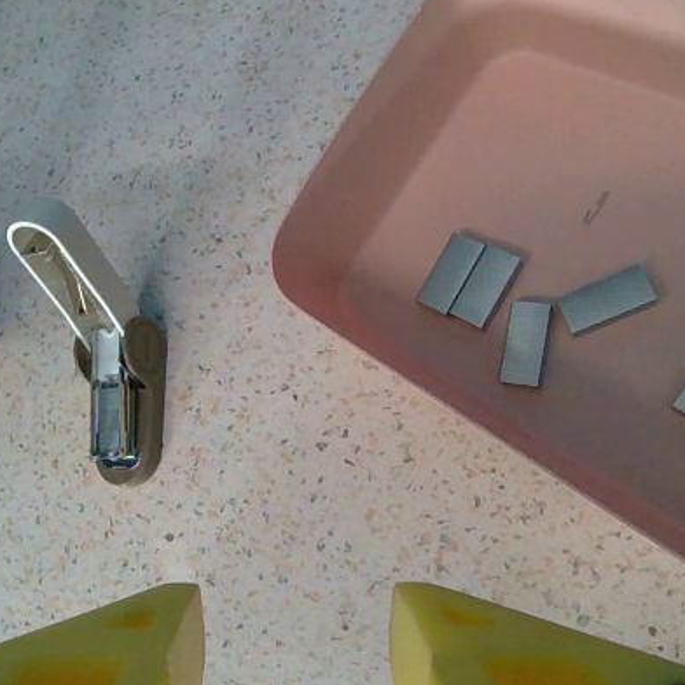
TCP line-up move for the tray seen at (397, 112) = right: 3.5 centimetres and up: 4.6 centimetres
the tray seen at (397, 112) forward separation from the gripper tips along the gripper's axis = 17.5 centimetres
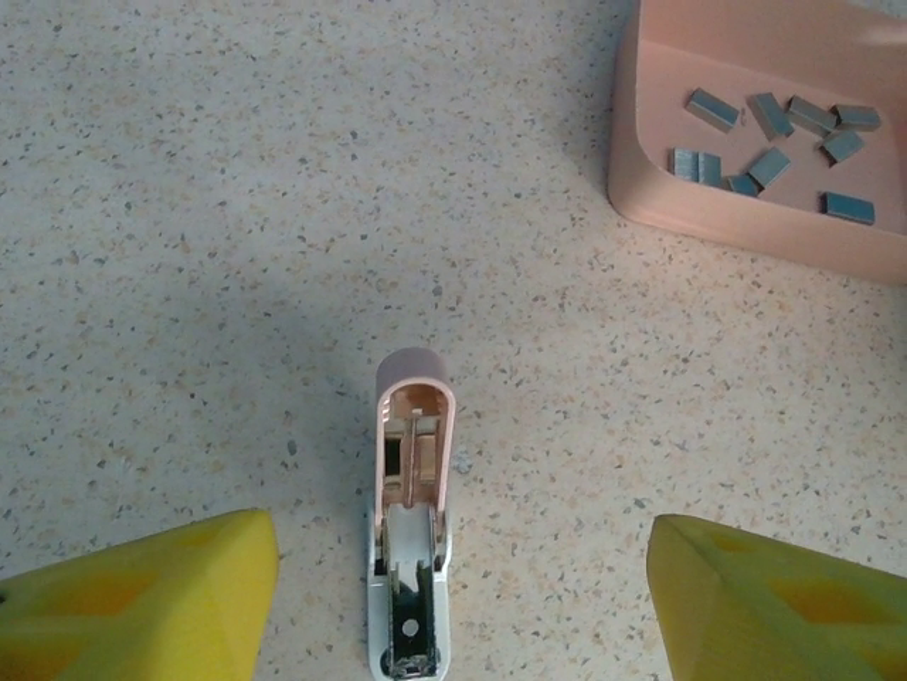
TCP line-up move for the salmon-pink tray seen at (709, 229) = right: 11.3 centimetres and up: 0.3 centimetres
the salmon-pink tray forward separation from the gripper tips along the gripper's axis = 18.2 centimetres
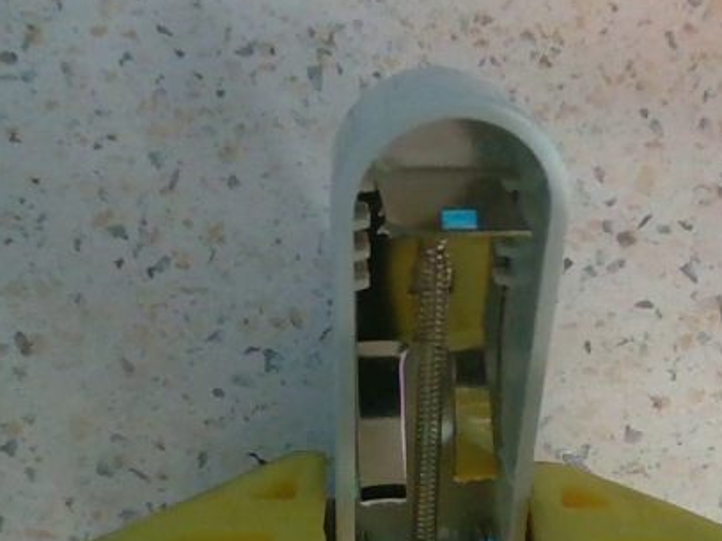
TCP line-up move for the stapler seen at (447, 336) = right: 0.2 centimetres and up: 2.8 centimetres
